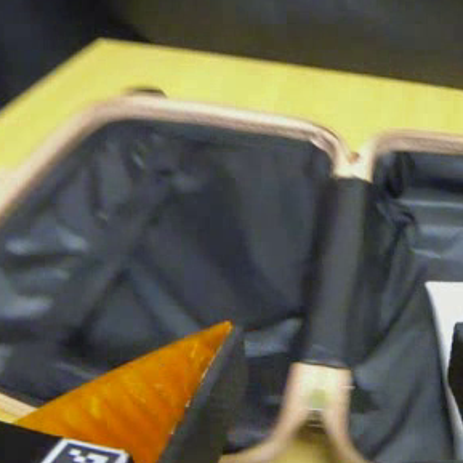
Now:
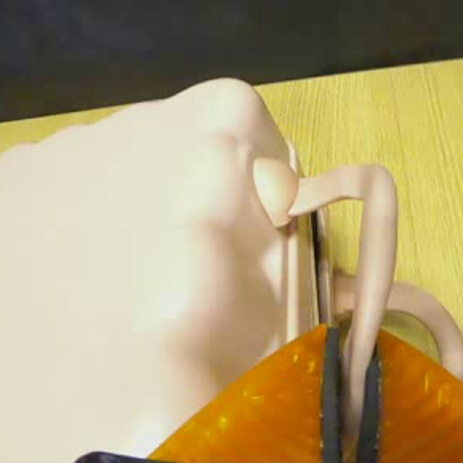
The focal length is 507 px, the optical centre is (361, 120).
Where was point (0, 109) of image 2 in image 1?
[185, 35]
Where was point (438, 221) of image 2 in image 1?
out of view
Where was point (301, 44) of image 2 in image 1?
out of view
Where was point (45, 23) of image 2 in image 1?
out of view
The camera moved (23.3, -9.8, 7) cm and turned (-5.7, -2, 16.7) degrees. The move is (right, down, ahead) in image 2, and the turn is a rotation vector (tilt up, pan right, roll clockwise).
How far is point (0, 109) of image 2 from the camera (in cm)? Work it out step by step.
In image 1: (185, 35)
Lens distortion: too large to triangulate
Depth ≈ 52.5 cm
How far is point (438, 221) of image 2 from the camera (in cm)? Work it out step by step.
In image 1: out of view, so can't triangulate
Depth ≈ 35.0 cm
